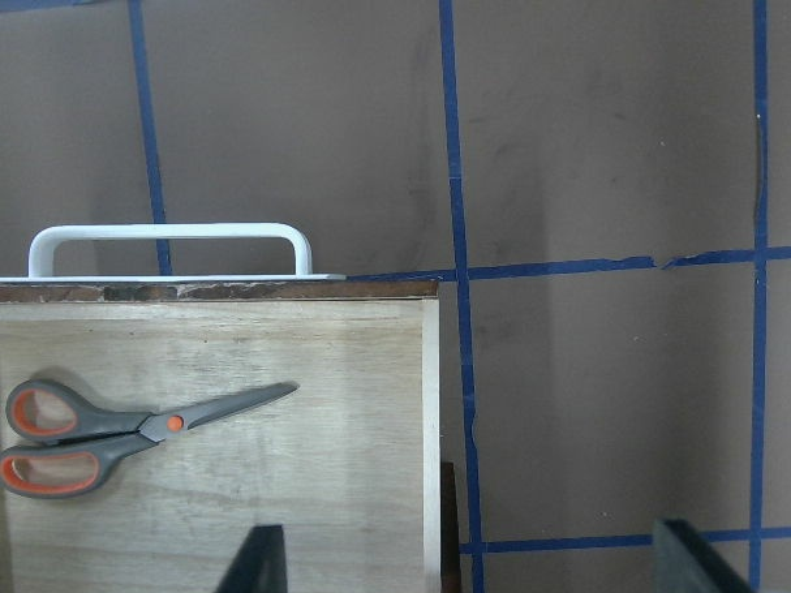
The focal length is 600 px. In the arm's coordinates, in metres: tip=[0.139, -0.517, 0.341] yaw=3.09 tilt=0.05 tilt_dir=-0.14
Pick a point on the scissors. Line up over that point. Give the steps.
Scissors: pixel (85, 439)
Where the gripper would land: (455, 346)
Error right in the picture ≈ -0.240 m
Error up in the picture ≈ -0.041 m
Picture right, in the arm's axes = (cos(yaw), sin(yaw)) = (cos(3.09), sin(3.09)) = (-0.999, 0.052)
Picture up, in the arm's axes = (-sin(yaw), cos(yaw)) = (-0.052, -0.999)
Move = error right * picture right + error up * picture up = -0.240 * (-0.999, 0.052) + (-0.041) * (-0.052, -0.999) = (0.242, 0.028) m
New position = tip + move = (0.139, -0.517) + (0.242, 0.028) = (0.381, -0.489) m
Distance to move = sqrt(0.242^2 + 0.028^2) = 0.244 m
Lined up before the move (within 0.02 m)? 0.244 >= 0.02, so no
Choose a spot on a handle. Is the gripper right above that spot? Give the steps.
Handle: pixel (56, 472)
Where the gripper would land: (455, 346)
Error right in the picture ≈ -0.264 m
Error up in the picture ≈ -0.065 m
Picture right, in the arm's axes = (cos(yaw), sin(yaw)) = (cos(3.09), sin(3.09)) = (-0.999, 0.052)
Picture up, in the arm's axes = (-sin(yaw), cos(yaw)) = (-0.052, -0.999)
Move = error right * picture right + error up * picture up = -0.264 * (-0.999, 0.052) + (-0.065) * (-0.052, -0.999) = (0.267, 0.051) m
New position = tip + move = (0.139, -0.517) + (0.267, 0.051) = (0.406, -0.466) m
Distance to move = sqrt(0.267^2 + 0.051^2) = 0.272 m
Lined up (within 0.02 m)? 0.272 >= 0.02, so no
